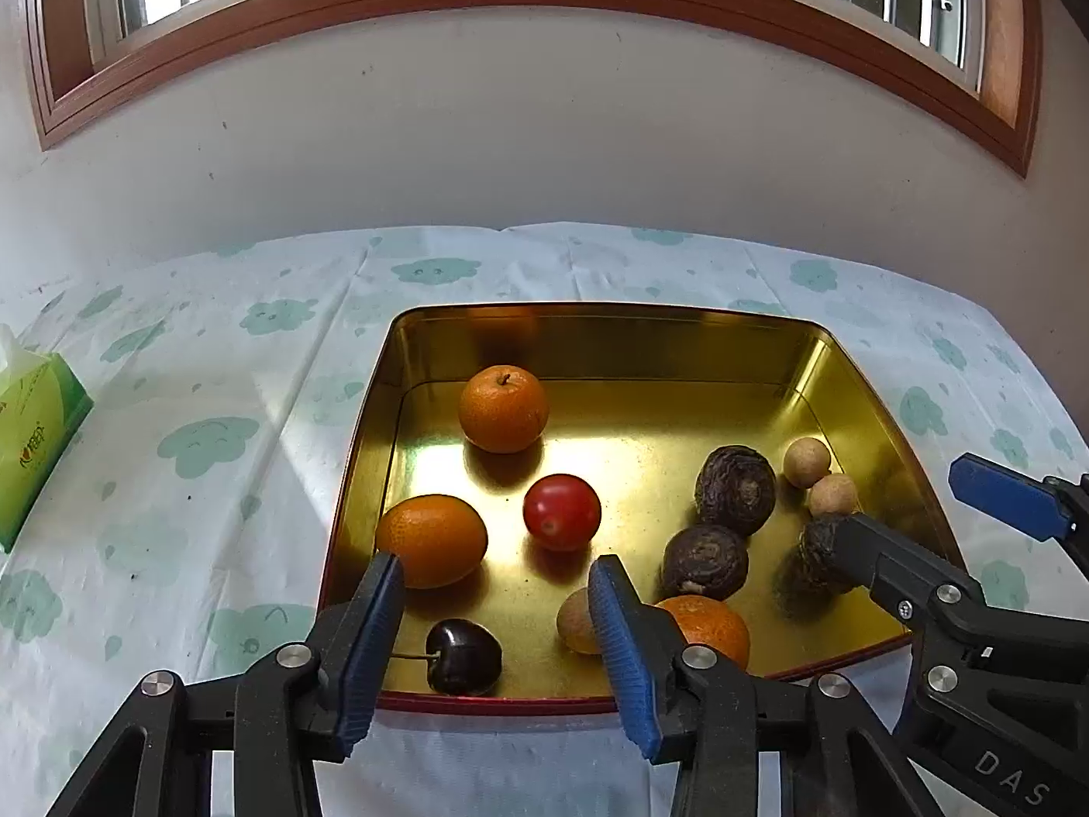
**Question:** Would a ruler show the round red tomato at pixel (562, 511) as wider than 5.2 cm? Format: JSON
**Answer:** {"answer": false}

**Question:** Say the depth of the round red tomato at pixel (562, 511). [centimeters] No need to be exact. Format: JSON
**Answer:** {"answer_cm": 17}

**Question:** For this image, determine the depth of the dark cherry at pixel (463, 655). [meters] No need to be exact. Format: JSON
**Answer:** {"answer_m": 0.14}

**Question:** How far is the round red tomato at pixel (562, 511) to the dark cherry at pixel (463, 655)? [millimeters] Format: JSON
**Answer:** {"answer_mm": 63}

